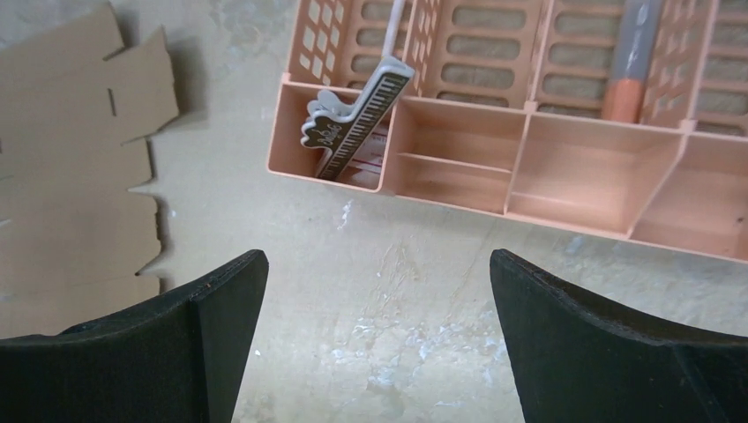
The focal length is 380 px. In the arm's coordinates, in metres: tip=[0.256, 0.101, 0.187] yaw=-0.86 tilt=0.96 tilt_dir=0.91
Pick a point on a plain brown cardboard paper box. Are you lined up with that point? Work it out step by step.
Plain brown cardboard paper box: pixel (86, 92)
Where the gripper would land if lowered straight down: (440, 243)
Gap right in the image ≈ -0.383 m
Gap up in the image ≈ 0.166 m
Image right, in the arm's axes = (cos(yaw), sin(yaw)) = (cos(-0.86), sin(-0.86)) = (0.652, -0.758)
Image up, in the arm's axes = (-sin(yaw), cos(yaw)) = (0.758, 0.652)
Move = gap right × image right + gap up × image up = -0.383 × (0.652, -0.758) + 0.166 × (0.758, 0.652) = (-0.124, 0.399) m
Target = tip + move = (0.256, 0.101) + (-0.124, 0.399) = (0.132, 0.500) m
Length of the move = √((-0.124)² + 0.399²) = 0.418 m
Lined up (within 0.02 m)? 0.418 ≥ 0.02, so no
